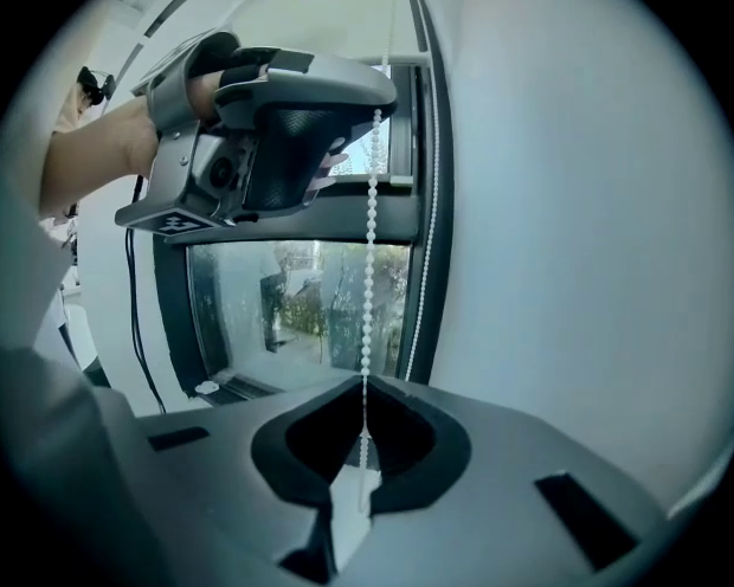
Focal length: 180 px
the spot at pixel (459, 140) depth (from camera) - 15.3 centimetres.
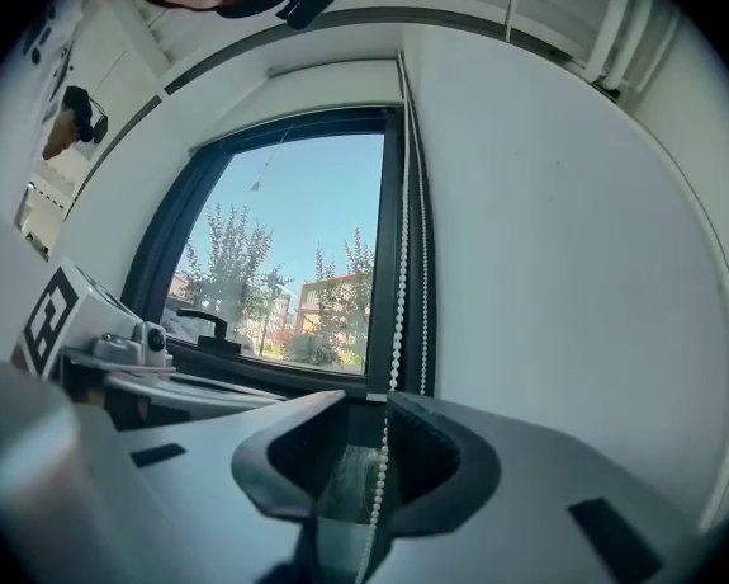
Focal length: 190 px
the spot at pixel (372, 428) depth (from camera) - 23.1 centimetres.
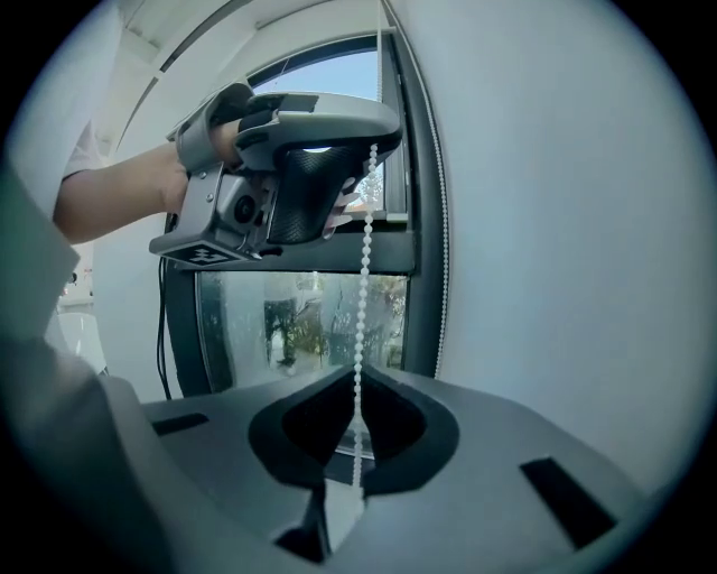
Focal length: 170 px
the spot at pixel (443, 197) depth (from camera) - 18.7 centimetres.
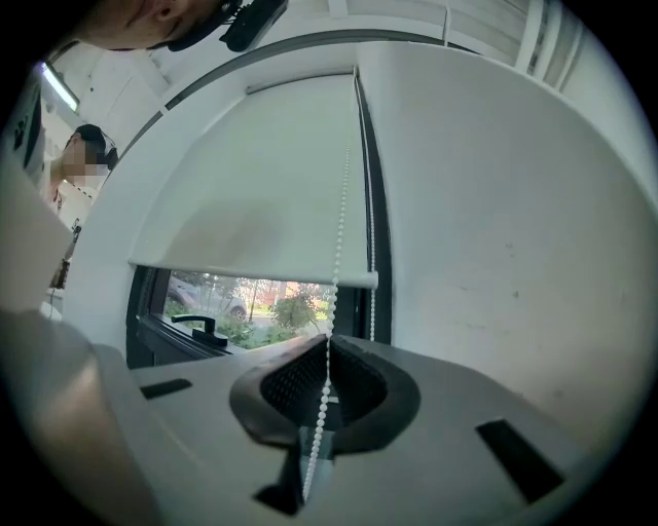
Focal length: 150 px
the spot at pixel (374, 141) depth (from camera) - 31.5 centimetres.
